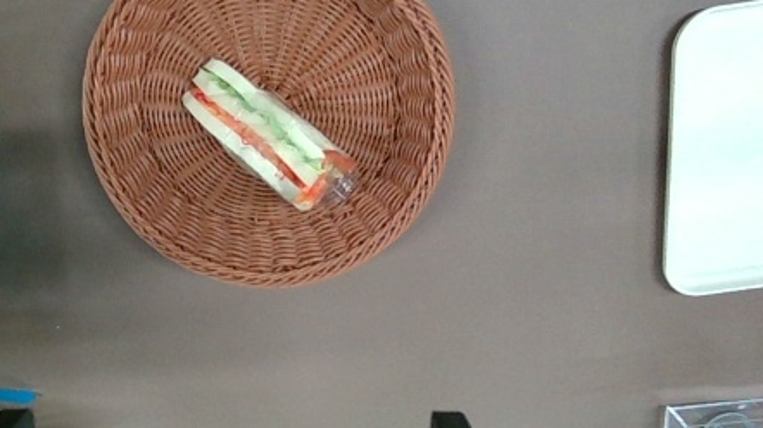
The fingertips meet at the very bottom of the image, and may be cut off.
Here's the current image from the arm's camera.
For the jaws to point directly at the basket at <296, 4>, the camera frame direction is up.
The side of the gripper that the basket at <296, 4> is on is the right.
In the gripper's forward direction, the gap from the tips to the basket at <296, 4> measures 16.0 inches.
